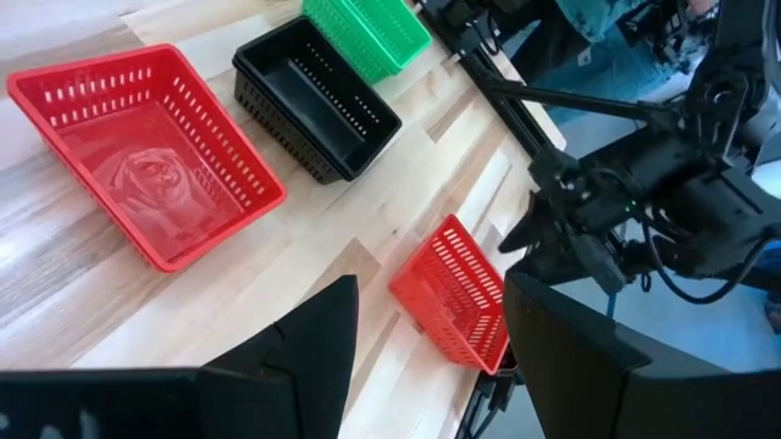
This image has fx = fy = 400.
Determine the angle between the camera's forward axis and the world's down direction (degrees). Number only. 44
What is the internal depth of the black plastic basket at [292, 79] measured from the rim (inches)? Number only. 2
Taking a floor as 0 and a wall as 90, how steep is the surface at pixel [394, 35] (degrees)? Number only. 79
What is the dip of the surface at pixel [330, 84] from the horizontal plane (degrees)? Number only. 80
